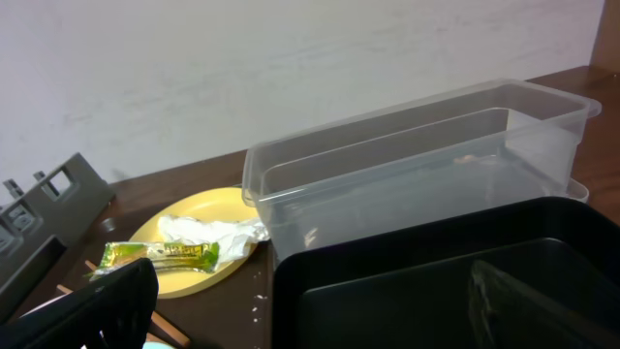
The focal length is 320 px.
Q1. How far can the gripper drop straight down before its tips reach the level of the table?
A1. 165 mm

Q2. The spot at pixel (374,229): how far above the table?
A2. 32 mm

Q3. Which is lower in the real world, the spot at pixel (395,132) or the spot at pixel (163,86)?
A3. the spot at pixel (395,132)

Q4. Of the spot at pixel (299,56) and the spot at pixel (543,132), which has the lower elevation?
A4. the spot at pixel (543,132)

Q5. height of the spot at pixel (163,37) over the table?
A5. 230 mm

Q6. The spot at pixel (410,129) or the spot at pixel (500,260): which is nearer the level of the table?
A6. the spot at pixel (500,260)

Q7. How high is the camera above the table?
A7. 241 mm

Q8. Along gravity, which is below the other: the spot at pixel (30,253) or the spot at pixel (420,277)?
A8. the spot at pixel (420,277)

